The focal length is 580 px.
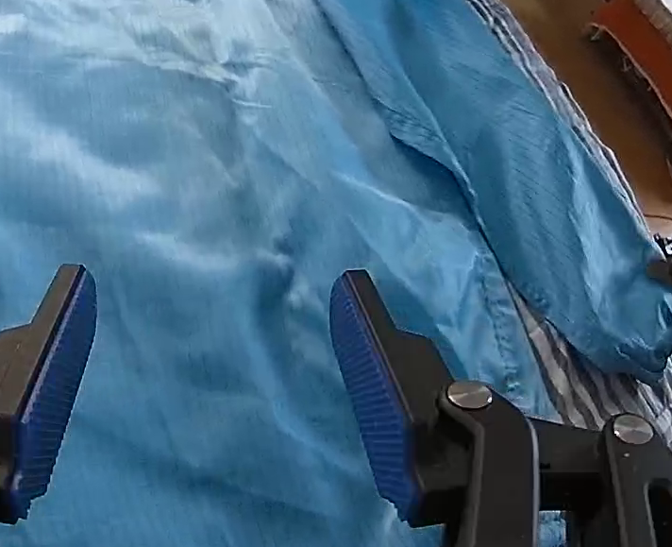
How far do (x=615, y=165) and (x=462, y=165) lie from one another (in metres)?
0.248

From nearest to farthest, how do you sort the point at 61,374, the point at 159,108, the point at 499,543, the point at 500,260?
the point at 499,543, the point at 61,374, the point at 159,108, the point at 500,260

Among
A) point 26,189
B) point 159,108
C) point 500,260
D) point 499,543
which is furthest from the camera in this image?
point 500,260

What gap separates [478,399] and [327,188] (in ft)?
0.752

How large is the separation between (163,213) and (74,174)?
1.69 inches

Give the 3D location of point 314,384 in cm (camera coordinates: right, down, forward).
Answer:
(-0.8, 4.9, 25.4)

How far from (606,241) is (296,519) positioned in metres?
0.306

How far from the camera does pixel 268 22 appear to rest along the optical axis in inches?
13.45

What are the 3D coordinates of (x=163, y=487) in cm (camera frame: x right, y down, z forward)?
(-5.8, 8.2, 20.0)

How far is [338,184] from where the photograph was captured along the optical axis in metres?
0.312

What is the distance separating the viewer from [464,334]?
314 millimetres

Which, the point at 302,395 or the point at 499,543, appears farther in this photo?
the point at 302,395

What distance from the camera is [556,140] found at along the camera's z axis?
1.298 ft

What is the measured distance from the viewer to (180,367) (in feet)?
0.734

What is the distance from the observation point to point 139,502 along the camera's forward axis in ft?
0.633

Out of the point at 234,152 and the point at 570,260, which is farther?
the point at 570,260

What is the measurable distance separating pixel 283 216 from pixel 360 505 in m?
0.141

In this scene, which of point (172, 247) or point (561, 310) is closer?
point (172, 247)

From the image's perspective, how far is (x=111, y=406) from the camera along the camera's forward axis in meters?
0.202

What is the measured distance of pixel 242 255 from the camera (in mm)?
259

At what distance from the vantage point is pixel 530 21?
1.463 metres

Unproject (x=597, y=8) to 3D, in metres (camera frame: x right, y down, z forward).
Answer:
(0.941, -0.820, 1.702)

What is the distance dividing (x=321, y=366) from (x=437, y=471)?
0.601 feet
